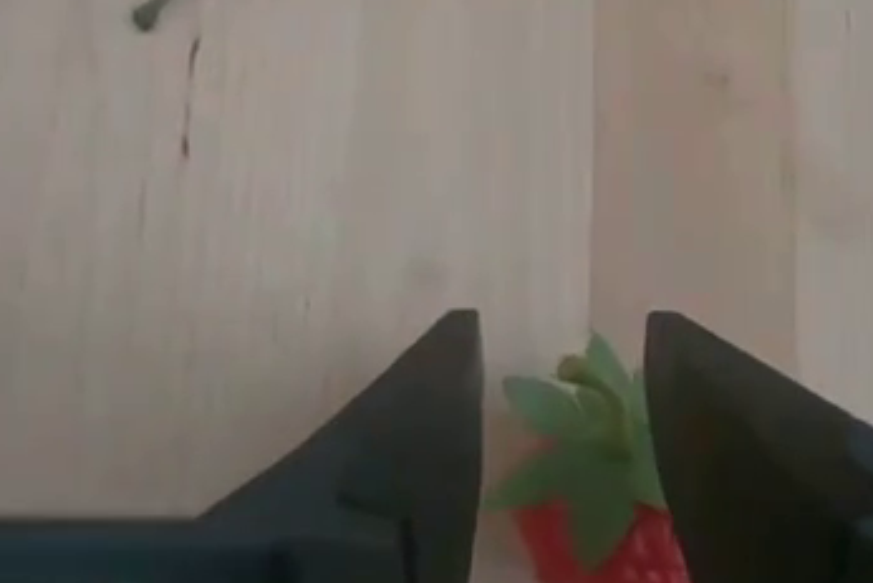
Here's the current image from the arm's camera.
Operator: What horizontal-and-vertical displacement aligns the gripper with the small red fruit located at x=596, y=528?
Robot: right by 0.9 cm, then down by 3.1 cm
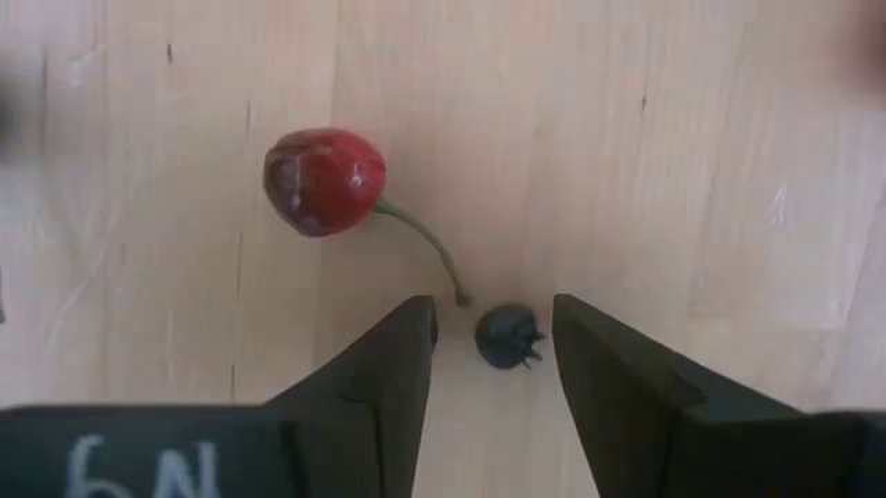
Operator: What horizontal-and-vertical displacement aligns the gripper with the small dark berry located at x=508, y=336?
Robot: right by 0.5 cm, then down by 0.1 cm
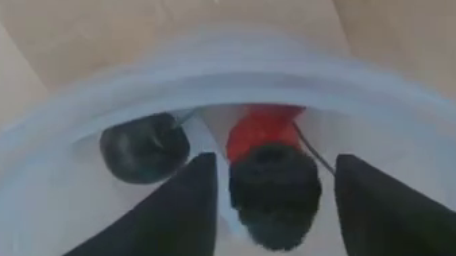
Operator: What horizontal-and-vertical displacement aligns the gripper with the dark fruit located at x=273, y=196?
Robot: left by 0.3 cm, then down by 0.2 cm
